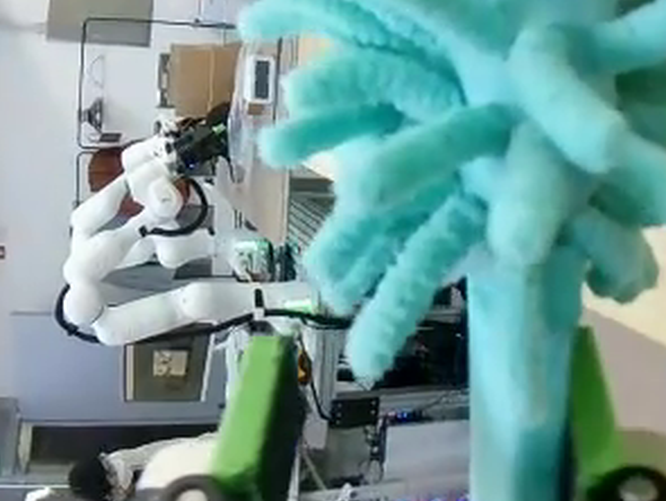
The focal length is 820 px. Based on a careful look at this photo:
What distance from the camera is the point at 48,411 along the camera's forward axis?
19.991 feet

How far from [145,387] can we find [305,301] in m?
1.256

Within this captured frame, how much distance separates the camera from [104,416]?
6.170 m

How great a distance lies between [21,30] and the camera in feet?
19.363

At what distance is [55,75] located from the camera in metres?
6.059

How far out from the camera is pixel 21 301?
21.051ft

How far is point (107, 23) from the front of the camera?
19.835 feet

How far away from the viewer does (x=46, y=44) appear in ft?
19.621

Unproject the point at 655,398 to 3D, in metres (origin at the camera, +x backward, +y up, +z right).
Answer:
(-0.761, -0.154, 0.317)

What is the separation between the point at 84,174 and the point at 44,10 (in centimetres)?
134.2

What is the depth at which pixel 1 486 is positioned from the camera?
528.4 centimetres

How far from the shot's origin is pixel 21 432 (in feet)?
19.587

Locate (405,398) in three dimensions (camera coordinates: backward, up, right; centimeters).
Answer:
(-259.4, -47.8, 22.6)

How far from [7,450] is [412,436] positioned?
4.183m

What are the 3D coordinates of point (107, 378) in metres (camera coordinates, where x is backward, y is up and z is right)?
(-6.098, -1.001, -1.739)

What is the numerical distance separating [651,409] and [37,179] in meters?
6.118
